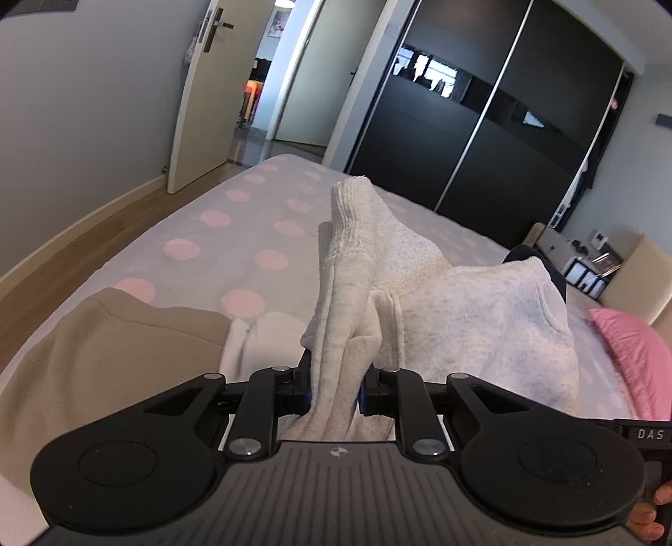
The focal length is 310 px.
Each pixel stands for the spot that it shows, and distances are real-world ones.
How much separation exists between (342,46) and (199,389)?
3368mm

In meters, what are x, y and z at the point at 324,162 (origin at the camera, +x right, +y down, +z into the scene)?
(-0.093, -0.846, 2.089)

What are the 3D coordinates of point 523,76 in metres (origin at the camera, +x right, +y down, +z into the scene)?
(1.264, -1.411, 1.513)

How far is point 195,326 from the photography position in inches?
12.52

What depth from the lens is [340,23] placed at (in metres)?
2.316

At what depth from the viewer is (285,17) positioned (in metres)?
2.527

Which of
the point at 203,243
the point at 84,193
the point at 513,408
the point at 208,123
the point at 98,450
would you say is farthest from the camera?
the point at 208,123

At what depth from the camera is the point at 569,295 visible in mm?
1222

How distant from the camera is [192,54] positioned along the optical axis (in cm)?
111.1

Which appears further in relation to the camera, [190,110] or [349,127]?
[349,127]

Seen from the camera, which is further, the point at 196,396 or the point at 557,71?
the point at 557,71

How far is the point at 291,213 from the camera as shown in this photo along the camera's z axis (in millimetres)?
790

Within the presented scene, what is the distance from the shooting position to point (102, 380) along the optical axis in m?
0.222

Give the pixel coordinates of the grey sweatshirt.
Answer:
[475,332]

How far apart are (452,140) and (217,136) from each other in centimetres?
158.7

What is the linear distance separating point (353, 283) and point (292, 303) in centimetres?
41.6

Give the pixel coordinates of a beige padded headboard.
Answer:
(639, 273)

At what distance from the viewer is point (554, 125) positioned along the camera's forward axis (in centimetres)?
163.7

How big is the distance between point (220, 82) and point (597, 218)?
2.697 meters
